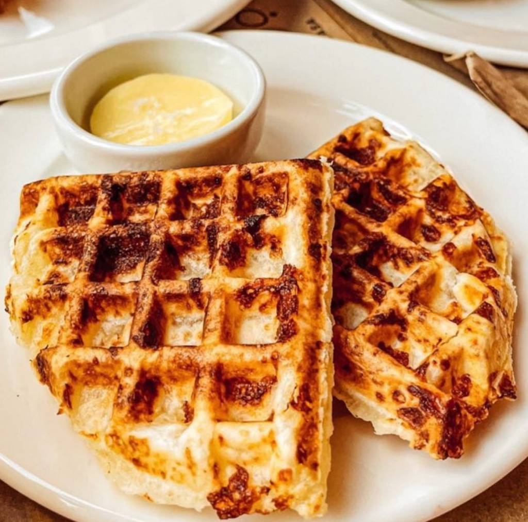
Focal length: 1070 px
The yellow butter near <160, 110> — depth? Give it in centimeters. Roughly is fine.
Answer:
Somewhere near 35 centimeters.
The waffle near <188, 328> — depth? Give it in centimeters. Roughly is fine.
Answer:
Somewhere near 29 centimeters.
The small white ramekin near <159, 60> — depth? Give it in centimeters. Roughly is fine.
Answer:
Somewhere near 37 centimeters.
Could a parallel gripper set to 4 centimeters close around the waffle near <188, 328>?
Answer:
no
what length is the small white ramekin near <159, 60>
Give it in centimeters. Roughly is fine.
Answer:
Probably 7 centimeters.
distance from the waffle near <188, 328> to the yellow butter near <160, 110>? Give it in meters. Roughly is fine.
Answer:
Approximately 0.09 meters.
